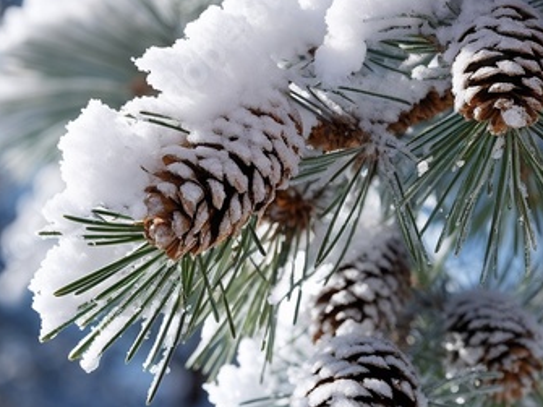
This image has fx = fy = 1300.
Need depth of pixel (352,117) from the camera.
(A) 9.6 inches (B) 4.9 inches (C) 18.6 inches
C
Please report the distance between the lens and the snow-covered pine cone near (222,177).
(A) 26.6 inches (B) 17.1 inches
B
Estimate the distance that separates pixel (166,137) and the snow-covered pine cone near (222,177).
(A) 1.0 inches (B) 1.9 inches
A
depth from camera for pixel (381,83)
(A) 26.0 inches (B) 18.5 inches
B
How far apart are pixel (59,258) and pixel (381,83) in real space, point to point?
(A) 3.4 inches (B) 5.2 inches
B
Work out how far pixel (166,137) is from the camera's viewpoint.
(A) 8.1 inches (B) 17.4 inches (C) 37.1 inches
B
